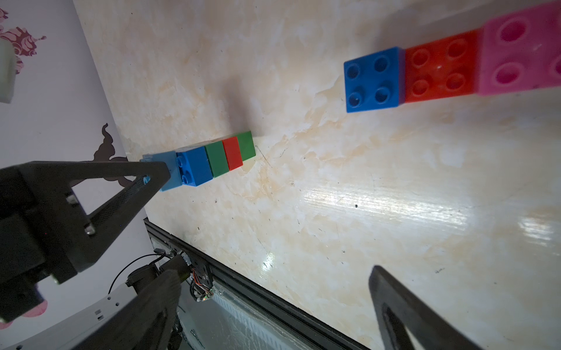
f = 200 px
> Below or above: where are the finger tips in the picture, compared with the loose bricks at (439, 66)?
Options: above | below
below
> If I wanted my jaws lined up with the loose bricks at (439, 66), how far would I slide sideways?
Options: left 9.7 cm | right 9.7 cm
right 9.7 cm
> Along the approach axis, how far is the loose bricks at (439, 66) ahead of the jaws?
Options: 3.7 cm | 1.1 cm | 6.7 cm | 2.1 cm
6.7 cm
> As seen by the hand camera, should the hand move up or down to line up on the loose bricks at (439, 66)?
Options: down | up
up
